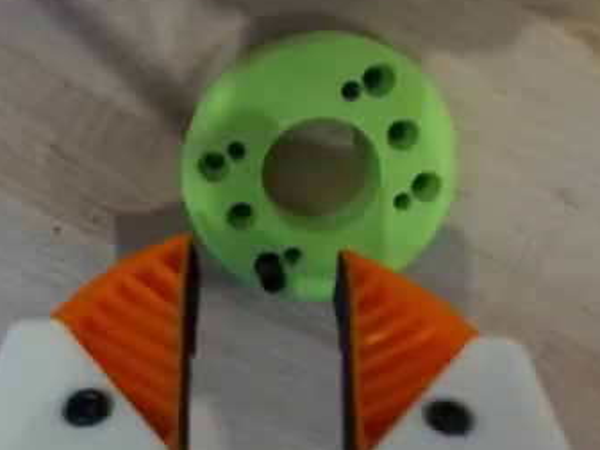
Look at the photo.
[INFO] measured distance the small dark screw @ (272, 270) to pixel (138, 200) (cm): 5.4
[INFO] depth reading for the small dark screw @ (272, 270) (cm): 22.0
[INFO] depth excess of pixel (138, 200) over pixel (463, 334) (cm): 6.2
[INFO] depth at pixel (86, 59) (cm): 21.3
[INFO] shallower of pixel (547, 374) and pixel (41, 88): pixel (41, 88)
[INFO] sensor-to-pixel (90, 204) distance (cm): 22.6
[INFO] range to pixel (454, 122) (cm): 23.2
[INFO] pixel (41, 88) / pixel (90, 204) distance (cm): 4.2
